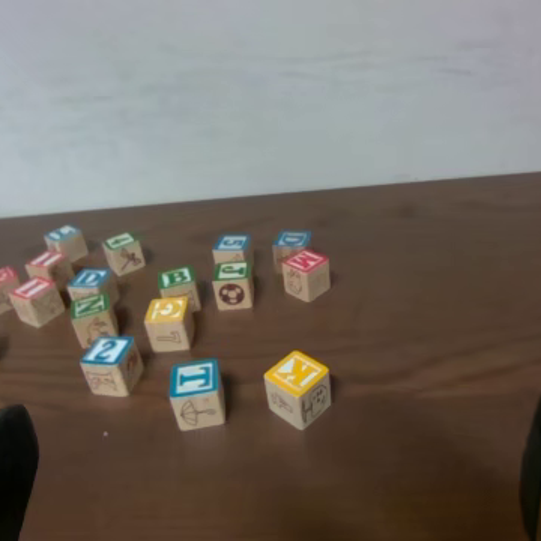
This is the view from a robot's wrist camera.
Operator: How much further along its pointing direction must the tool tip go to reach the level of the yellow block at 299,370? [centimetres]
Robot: Approximately 17.6 centimetres
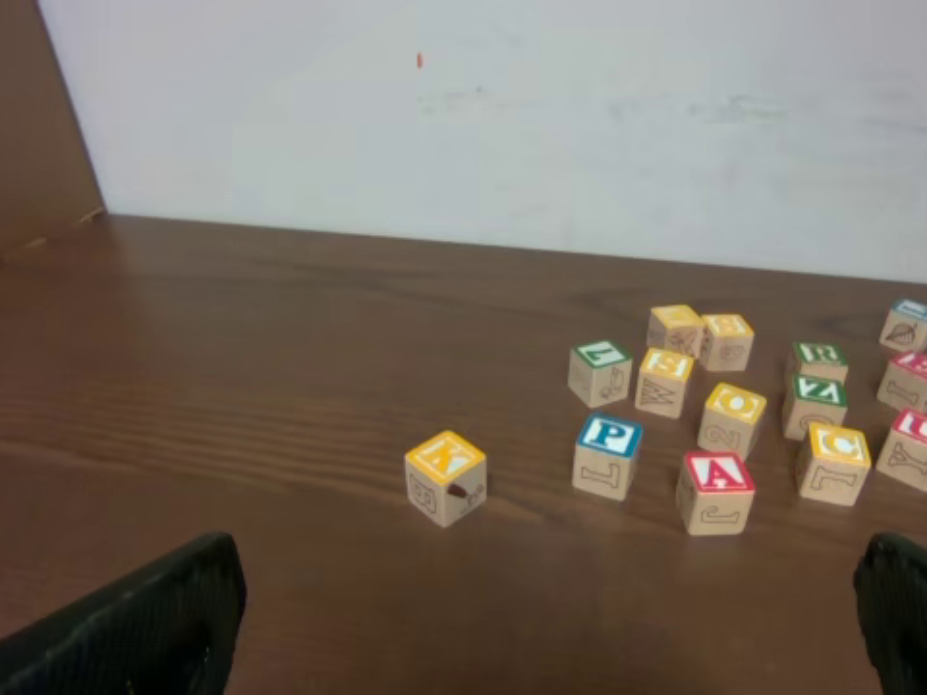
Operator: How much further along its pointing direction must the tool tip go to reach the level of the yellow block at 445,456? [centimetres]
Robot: Approximately 18.5 centimetres
